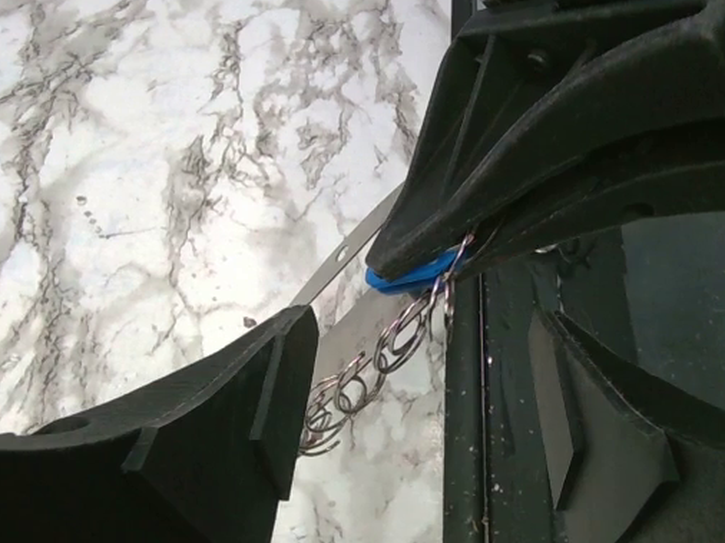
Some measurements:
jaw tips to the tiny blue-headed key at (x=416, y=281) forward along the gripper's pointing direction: 2.2 centimetres
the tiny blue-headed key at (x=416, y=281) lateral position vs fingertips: 0.3 centimetres to the left
